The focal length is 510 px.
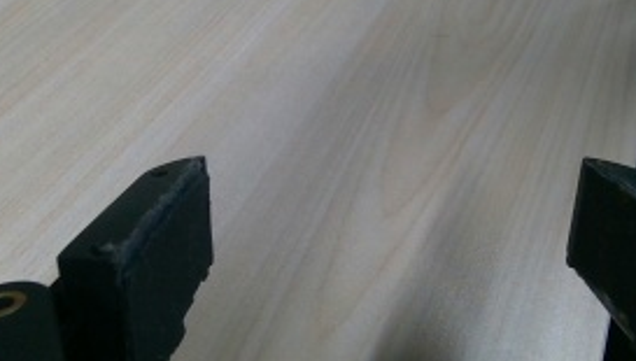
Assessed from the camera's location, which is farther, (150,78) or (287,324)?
(150,78)

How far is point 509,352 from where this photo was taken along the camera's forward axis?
0.134 meters

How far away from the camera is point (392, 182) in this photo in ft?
0.520

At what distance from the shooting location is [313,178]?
15.8cm

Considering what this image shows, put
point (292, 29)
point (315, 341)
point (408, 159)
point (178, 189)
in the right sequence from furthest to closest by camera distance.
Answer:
point (292, 29) > point (408, 159) > point (315, 341) > point (178, 189)

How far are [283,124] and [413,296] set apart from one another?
69 millimetres

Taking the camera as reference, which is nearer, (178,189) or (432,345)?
(178,189)

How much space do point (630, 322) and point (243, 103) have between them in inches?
5.04

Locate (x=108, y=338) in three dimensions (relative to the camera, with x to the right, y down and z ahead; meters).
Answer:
(-0.028, 0.021, 0.069)

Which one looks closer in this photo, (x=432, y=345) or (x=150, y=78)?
(x=432, y=345)

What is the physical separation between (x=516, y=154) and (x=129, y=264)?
13.5 centimetres

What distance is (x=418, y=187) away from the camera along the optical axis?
0.158m

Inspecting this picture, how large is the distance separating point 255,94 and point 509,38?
10.3 centimetres

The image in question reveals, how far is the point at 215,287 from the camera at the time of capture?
0.139 m

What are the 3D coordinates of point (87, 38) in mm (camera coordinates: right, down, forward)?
(-82, -51, 182)

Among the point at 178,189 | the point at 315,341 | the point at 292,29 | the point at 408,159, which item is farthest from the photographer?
the point at 292,29

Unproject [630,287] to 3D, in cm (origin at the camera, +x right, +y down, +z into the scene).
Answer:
(5.0, 1.7, 7.9)

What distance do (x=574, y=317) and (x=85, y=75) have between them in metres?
0.171

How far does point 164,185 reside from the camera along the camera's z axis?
3.34 inches

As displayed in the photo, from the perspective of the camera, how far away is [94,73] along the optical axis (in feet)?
0.572

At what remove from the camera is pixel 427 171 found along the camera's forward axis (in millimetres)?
161

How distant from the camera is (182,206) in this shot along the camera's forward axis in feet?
0.276
